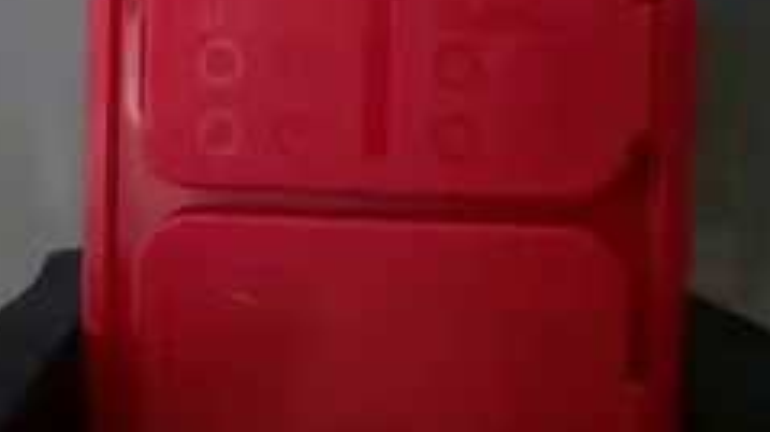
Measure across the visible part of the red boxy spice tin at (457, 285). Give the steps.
Real size ≈ 4.6 cm
Edges: (85, 277), (684, 290)
Size in the image = √((684 − 85)² + (290 − 277)²) = 599 px
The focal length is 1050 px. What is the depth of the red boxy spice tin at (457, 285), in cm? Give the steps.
Distance from the camera = focal length × real size ÷ size in the image = 1050 × 4.6 ÷ 599 = 8.1 cm
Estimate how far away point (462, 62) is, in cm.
7.9
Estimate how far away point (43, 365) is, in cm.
7.8
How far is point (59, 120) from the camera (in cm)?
17.8
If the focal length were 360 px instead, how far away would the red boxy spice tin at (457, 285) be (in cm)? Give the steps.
Distance from the camera = focal length × real size ÷ size in the image = 360 × 4.6 ÷ 599 = 2.8 cm
